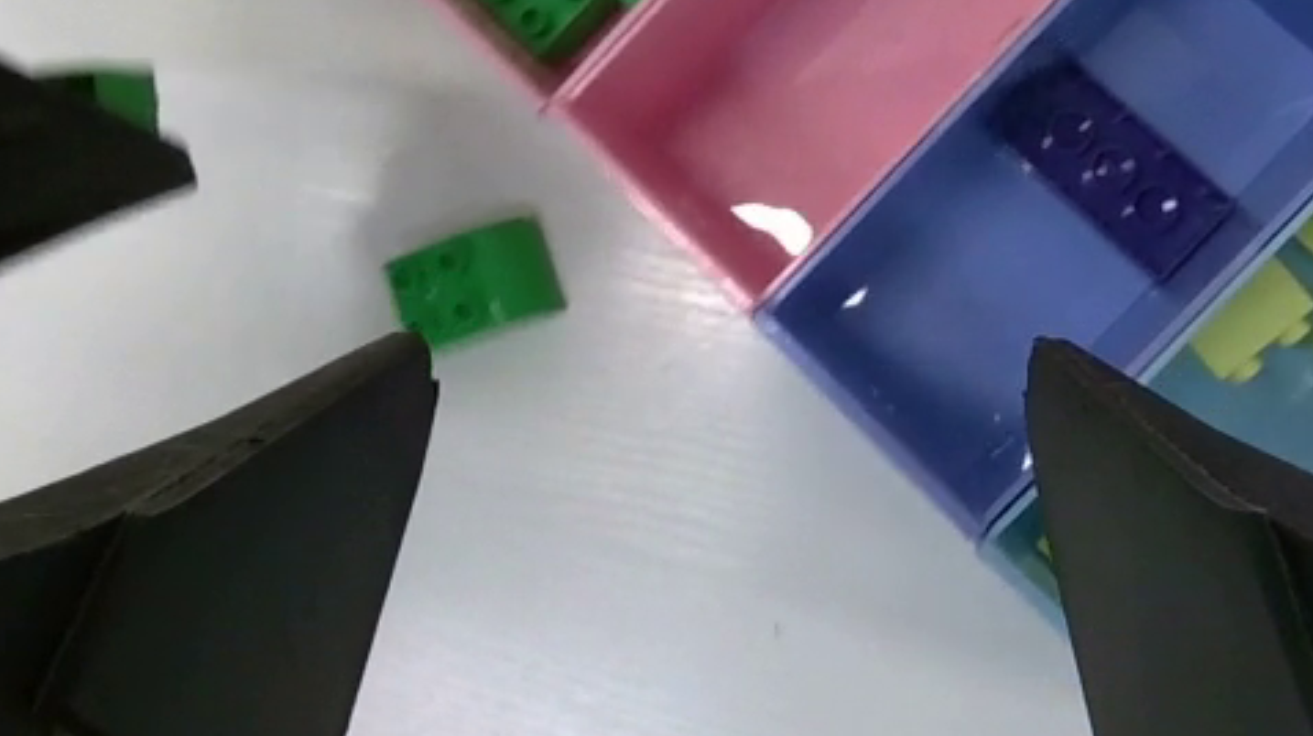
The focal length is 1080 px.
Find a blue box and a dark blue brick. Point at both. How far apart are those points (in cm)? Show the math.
Blue box: at (1264, 34), depth ~ 31.4 cm
Dark blue brick: at (1067, 124), depth ~ 31.3 cm
Offset across the image ~ 6.4 cm
Depth offset = 31.4 - 31.3 = 0.1 cm
Total distance = sqrt(offset across the image**2 + depth offset**2) = sqrt(6.4**2 + 0.1**2) = 6.4 cm
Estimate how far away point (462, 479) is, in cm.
34.5
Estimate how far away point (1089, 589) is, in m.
0.119
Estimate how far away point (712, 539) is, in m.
0.332
